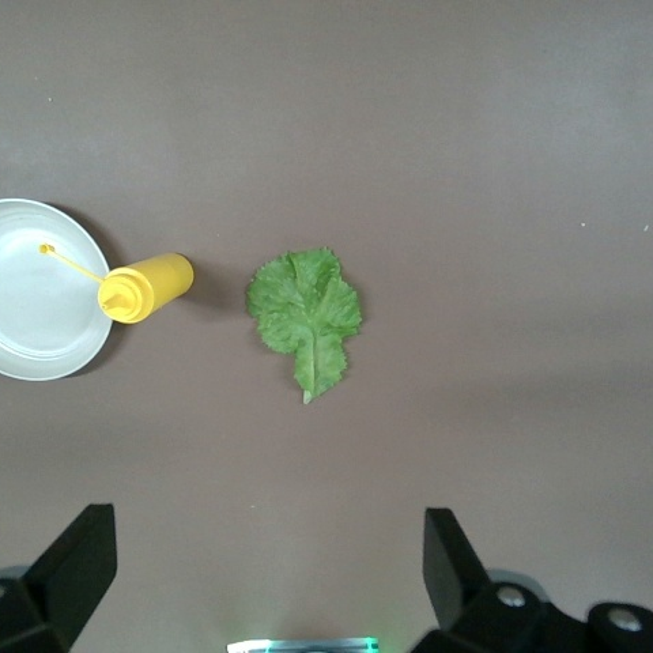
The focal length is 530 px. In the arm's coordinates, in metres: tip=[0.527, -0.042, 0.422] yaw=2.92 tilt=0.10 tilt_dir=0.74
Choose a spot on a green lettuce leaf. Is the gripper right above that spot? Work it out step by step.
Green lettuce leaf: pixel (301, 302)
Where the gripper would land: (316, 310)
Error right in the picture ≈ -0.016 m
Error up in the picture ≈ 0.009 m
Picture right, in the arm's axes = (cos(yaw), sin(yaw)) = (cos(2.92), sin(2.92)) = (-0.976, 0.220)
Picture up, in the arm's axes = (-sin(yaw), cos(yaw)) = (-0.220, -0.976)
Move = error right * picture right + error up * picture up = -0.016 * (-0.976, 0.220) + 0.009 * (-0.220, -0.976) = (0.014, -0.012) m
New position = tip + move = (0.527, -0.042) + (0.014, -0.012) = (0.541, -0.054) m
Distance to move = sqrt(0.014^2 + (-0.012)^2) = 0.018 m
Lined up (within 0.02 m)? 0.018 < 0.02, so yes
